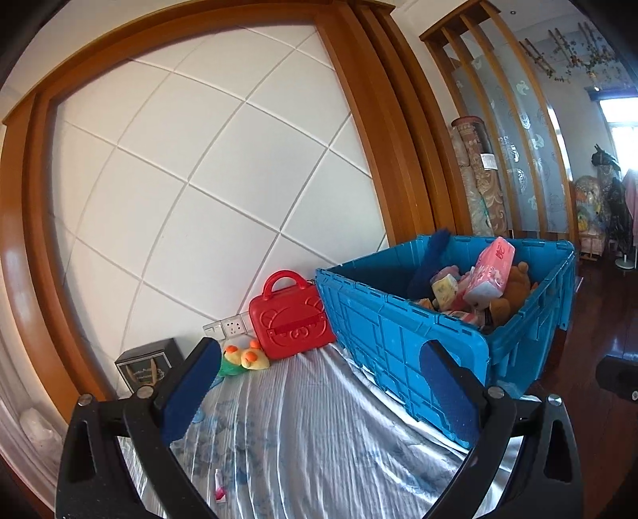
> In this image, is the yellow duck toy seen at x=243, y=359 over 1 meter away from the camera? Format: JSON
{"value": false}
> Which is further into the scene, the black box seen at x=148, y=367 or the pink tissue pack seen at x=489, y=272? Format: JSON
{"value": "black box"}
